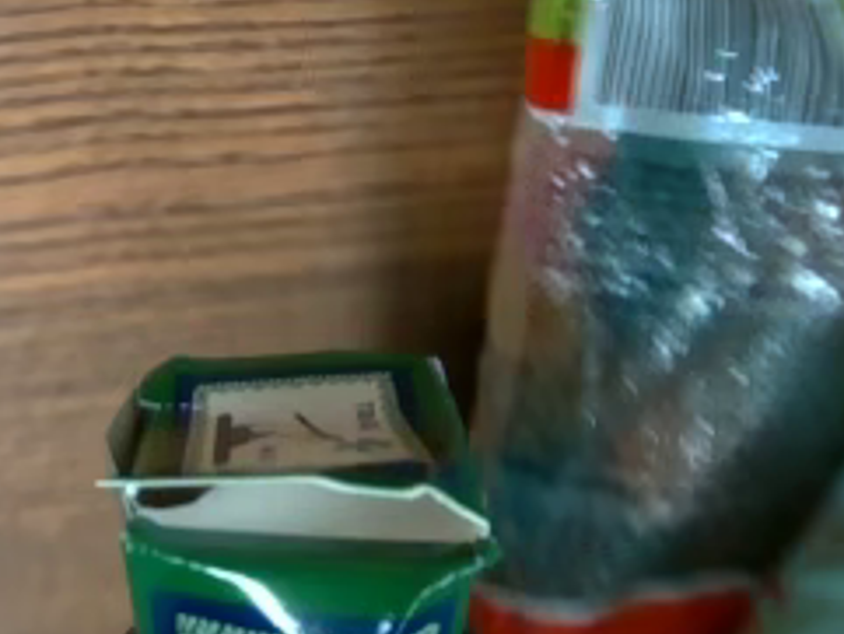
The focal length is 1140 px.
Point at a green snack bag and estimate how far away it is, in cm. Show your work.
Position in the image: (306, 527)
Endpoints: (138, 628), (460, 628)
Span in the image = 460 − 138 = 322 px
Real span ≈ 2.0 cm
Distance from the camera = focal length × real span / span in the image = 1140 × 2.0 / 322 = 7.1 cm
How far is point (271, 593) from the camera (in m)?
0.067
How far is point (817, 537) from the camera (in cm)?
15.2
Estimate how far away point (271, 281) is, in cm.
15.3
